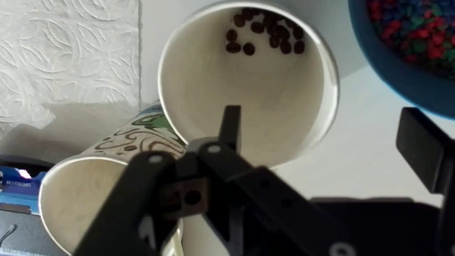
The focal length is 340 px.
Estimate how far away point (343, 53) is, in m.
0.272
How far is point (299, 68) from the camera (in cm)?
25.9
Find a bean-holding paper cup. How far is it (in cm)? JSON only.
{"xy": [282, 85], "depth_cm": 26.3}
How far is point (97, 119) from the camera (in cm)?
31.2
